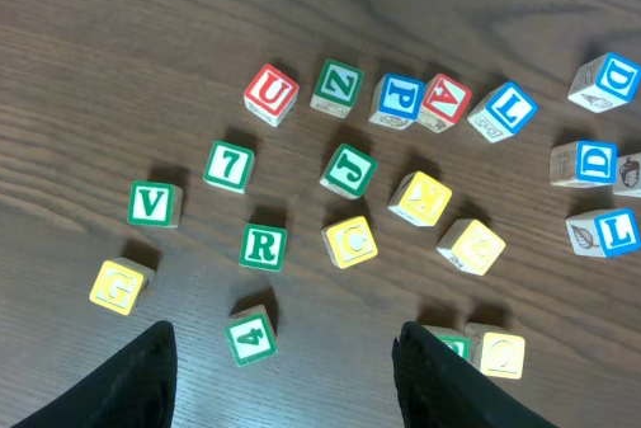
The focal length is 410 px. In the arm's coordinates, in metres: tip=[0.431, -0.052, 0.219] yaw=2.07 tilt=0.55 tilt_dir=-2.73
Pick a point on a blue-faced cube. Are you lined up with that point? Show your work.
Blue-faced cube: pixel (500, 116)
Going straight down, the gripper lands at: (264, 271)
Gap right in the picture: about 0.171 m
Gap up in the picture: about 0.117 m
Picture right, in the arm's axes = (cos(yaw), sin(yaw)) = (cos(2.07), sin(2.07)) = (-0.479, 0.878)
Picture up, in the arm's axes = (-sin(yaw), cos(yaw)) = (-0.878, -0.479)
Move = gap right * picture right + gap up * picture up = 0.171 * (-0.479, 0.878) + 0.117 * (-0.878, -0.479) = (-0.185, 0.094) m
New position = tip + move = (0.431, -0.052) + (-0.185, 0.094) = (0.246, 0.042) m
Length of the move = sqrt((-0.185)^2 + 0.094^2) = 0.208 m
Lined up (within 0.02 m)? 0.208 >= 0.02, so no
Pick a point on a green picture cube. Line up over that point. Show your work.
Green picture cube: pixel (260, 250)
Going straight down, the gripper lands at: (264, 271)
Gap right in the picture: about -0.003 m
Gap up in the picture: about 0.017 m
Picture right, in the arm's axes = (cos(yaw), sin(yaw)) = (cos(2.07), sin(2.07)) = (-0.479, 0.878)
Picture up, in the arm's axes = (-sin(yaw), cos(yaw)) = (-0.878, -0.479)
Move = gap right * picture right + gap up * picture up = -0.003 * (-0.479, 0.878) + 0.017 * (-0.878, -0.479) = (-0.013, -0.011) m
New position = tip + move = (0.431, -0.052) + (-0.013, -0.011) = (0.418, -0.063) m
Length of the move = sqrt((-0.013)^2 + (-0.011)^2) = 0.017 m
Lined up before moving (within 0.02 m)? 0.017 < 0.02, so yes
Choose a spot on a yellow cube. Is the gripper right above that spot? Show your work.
Yellow cube: pixel (348, 235)
Going straight down, the gripper lands at: (264, 271)
Gap right in the picture: about 0.057 m
Gap up in the picture: about 0.028 m
Picture right, in the arm's axes = (cos(yaw), sin(yaw)) = (cos(2.07), sin(2.07)) = (-0.479, 0.878)
Picture up, in the arm's axes = (-sin(yaw), cos(yaw)) = (-0.878, -0.479)
Move = gap right * picture right + gap up * picture up = 0.057 * (-0.479, 0.878) + 0.028 * (-0.878, -0.479) = (-0.052, 0.037) m
New position = tip + move = (0.431, -0.052) + (-0.052, 0.037) = (0.379, -0.015) m
Length of the move = sqrt((-0.052)^2 + 0.037^2) = 0.064 m
Lined up (within 0.02 m)? 0.064 >= 0.02, so no
